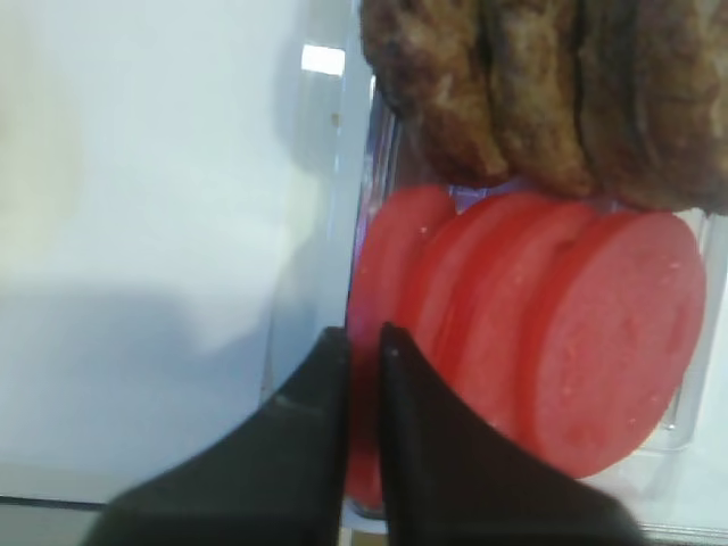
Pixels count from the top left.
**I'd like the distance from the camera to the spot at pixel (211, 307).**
around 17.7cm

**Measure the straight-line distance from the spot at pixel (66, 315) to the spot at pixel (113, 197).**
around 4.0cm

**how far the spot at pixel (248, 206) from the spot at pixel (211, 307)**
around 3.5cm

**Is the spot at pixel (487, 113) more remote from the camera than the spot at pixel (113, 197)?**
no

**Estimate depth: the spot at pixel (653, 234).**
around 15.1cm

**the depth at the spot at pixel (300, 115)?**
around 17.3cm

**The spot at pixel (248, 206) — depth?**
around 17.5cm

